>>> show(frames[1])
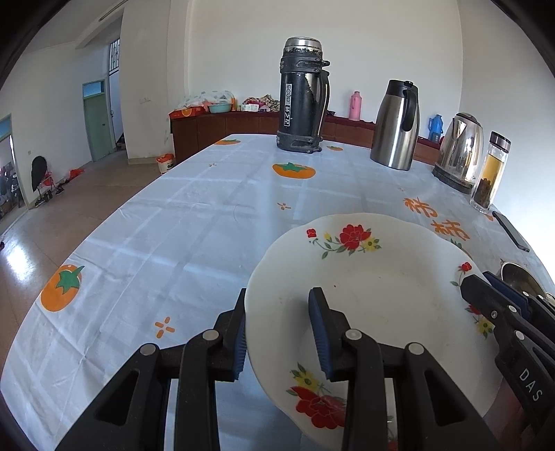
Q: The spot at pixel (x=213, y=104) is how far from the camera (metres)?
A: 2.08 m.
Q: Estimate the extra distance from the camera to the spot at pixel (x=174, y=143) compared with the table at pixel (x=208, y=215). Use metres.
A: 2.00 m.
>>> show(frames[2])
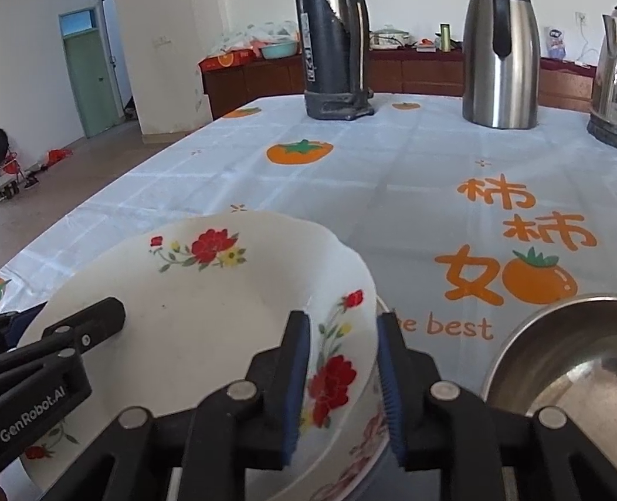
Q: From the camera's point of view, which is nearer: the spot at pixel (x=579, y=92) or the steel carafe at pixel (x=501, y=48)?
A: The steel carafe at pixel (x=501, y=48).
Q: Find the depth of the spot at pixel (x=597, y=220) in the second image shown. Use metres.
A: 0.25 m.
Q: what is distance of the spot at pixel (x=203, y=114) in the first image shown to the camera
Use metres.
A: 2.05 m.
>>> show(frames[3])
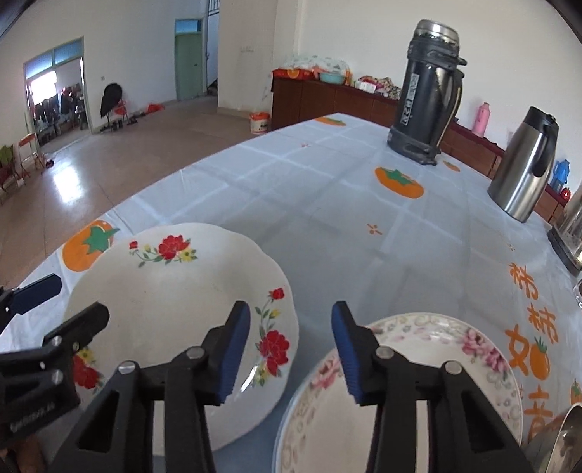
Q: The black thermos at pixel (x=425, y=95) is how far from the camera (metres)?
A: 0.36 m.
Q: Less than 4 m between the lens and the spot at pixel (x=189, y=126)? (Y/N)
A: Y.
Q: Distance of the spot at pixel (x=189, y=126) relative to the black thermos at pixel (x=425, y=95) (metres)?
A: 3.42 m.
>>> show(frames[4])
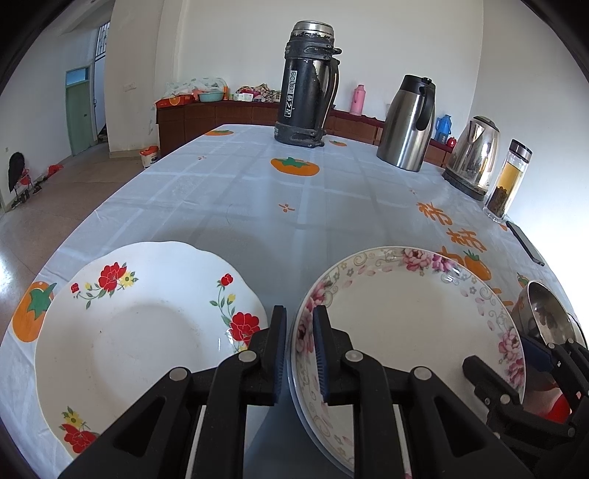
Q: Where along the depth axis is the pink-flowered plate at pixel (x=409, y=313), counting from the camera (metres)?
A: 0.15 m.
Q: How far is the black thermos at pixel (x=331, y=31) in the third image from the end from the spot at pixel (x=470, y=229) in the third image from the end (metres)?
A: 0.41 m.
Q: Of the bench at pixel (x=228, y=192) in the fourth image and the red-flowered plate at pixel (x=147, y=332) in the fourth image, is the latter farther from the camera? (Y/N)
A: N.
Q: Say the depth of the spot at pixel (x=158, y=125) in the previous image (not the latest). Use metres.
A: 3.11 m.
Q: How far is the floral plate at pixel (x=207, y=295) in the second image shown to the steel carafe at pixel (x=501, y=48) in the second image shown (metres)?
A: 0.47 m.
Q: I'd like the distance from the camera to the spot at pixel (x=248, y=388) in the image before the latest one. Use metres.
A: 0.11 m.
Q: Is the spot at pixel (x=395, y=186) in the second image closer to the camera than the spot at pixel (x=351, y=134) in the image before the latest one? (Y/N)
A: Y.
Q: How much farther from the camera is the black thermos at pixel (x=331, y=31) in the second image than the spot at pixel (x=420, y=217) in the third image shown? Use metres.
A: 0.21 m.
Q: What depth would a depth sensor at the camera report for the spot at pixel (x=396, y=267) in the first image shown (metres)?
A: 0.15 m.
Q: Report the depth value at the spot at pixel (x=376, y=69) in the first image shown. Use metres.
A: 1.66 m.
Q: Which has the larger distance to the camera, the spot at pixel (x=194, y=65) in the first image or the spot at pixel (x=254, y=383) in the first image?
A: The spot at pixel (x=194, y=65) in the first image.
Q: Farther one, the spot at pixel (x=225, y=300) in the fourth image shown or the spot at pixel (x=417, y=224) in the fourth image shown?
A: The spot at pixel (x=417, y=224) in the fourth image shown.
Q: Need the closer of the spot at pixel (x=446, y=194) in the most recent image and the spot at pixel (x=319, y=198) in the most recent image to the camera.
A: The spot at pixel (x=319, y=198) in the most recent image.
